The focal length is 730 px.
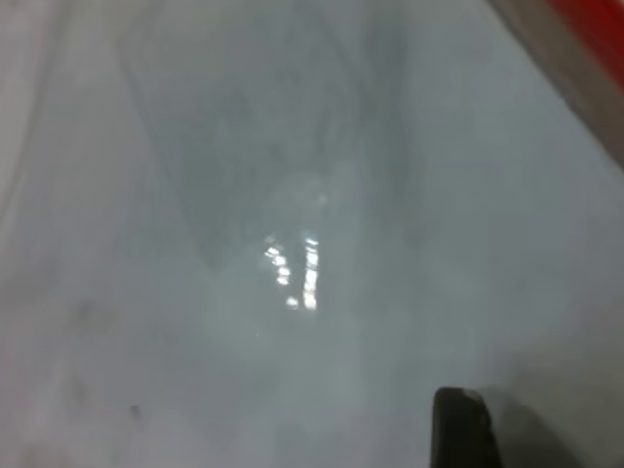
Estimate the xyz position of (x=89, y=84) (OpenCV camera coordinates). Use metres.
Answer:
(-0.077, -0.052, 0.256)

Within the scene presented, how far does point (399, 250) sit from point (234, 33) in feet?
0.295

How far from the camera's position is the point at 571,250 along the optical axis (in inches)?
5.85

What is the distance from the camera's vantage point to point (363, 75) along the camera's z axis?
18.8 centimetres

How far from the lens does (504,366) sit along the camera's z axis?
0.154 m

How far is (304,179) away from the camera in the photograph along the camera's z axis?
19.3 cm

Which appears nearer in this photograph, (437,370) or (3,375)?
(437,370)

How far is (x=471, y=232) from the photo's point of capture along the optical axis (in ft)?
0.533

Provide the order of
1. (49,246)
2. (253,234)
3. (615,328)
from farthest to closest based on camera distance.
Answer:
(49,246) > (253,234) > (615,328)

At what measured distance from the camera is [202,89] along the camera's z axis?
0.730 feet

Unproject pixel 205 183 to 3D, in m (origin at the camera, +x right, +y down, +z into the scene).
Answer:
(-0.031, -0.015, 0.214)

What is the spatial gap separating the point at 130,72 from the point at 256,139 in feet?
0.210

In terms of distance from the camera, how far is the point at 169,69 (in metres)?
0.233

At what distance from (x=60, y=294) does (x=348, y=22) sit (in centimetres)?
13.0

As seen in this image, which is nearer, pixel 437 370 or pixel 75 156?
pixel 437 370

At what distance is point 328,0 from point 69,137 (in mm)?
110

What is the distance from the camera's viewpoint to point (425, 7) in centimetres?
18.1

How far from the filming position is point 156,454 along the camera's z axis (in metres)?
0.206

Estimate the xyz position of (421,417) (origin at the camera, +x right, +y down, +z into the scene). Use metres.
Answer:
(0.024, 0.041, 0.162)

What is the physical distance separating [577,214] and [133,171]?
14.1 cm

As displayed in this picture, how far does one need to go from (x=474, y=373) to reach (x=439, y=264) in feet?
0.084

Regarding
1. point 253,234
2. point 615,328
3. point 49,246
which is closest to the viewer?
point 615,328

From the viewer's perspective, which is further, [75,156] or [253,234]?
[75,156]
